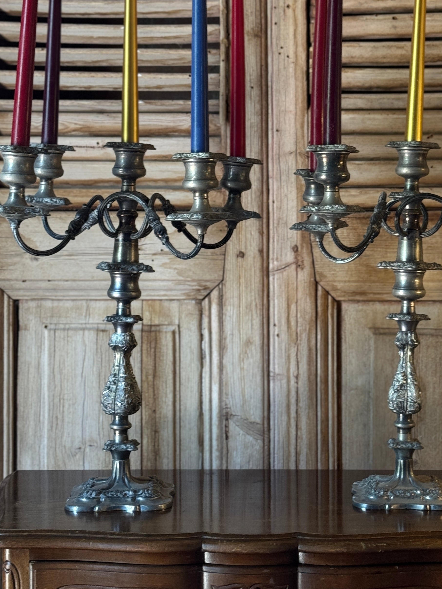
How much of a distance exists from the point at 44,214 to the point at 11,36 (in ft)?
1.60

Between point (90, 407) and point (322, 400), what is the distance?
0.43 meters

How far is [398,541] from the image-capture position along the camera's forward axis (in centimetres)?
115

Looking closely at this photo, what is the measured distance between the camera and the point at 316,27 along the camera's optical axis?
4.53ft

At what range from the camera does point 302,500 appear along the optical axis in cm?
133

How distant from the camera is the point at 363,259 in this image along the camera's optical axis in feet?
5.21

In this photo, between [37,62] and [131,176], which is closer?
[131,176]

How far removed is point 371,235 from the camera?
128cm

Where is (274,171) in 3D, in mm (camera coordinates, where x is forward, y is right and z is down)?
(1594, 99, -227)

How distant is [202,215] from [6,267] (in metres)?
0.59

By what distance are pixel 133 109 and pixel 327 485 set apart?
66 centimetres

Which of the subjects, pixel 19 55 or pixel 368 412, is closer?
pixel 19 55

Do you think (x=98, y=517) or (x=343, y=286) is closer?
(x=98, y=517)

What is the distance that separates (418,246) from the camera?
128cm

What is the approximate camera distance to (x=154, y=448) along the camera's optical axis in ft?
5.39

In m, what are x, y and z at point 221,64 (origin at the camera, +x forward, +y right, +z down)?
(1.59, 0.00, -0.42)

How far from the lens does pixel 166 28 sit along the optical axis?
5.19 ft

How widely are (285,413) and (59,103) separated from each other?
2.27ft

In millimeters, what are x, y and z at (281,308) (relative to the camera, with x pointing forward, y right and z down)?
(1610, 112, 26)

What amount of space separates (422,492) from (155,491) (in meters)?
0.39

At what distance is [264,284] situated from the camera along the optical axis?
5.29ft
